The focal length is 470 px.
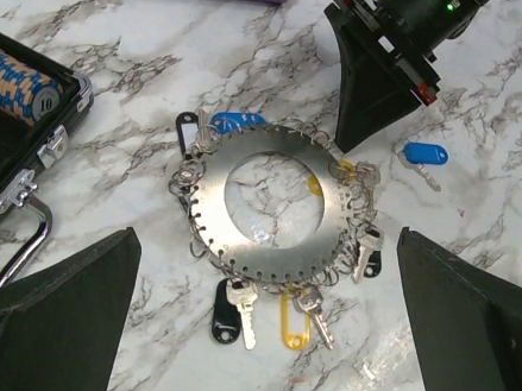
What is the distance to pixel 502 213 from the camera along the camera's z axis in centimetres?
44.2

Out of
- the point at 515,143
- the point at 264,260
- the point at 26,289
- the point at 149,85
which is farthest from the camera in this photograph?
the point at 515,143

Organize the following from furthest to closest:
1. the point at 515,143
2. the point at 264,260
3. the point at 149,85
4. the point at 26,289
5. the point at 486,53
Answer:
1. the point at 486,53
2. the point at 515,143
3. the point at 149,85
4. the point at 264,260
5. the point at 26,289

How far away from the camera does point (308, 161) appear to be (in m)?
0.413

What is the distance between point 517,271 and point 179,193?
316 millimetres

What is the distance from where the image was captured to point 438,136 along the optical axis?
18.23 inches

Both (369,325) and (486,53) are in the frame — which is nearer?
(369,325)

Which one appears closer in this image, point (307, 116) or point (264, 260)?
point (264, 260)

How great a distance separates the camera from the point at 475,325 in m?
0.089

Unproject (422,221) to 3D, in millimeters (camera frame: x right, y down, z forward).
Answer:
(148, 24, 419)

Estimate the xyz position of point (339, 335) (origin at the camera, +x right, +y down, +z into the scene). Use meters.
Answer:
(0.062, 0.110, 0.364)

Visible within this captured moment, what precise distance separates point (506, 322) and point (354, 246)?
319 millimetres

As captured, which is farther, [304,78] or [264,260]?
[304,78]

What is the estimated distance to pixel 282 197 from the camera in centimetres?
40.0

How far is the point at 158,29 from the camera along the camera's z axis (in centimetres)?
44.2

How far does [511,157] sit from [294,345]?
30.8 cm

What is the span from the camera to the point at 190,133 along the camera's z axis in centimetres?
40.5

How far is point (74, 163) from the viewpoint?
374 mm

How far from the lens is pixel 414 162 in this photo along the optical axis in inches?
17.36

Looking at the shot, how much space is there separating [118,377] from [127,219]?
11.4 centimetres

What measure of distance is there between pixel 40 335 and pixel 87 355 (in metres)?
0.024

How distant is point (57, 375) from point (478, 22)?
59.5 centimetres

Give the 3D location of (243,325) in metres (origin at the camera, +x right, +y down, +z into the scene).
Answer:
(-0.013, 0.096, 0.351)
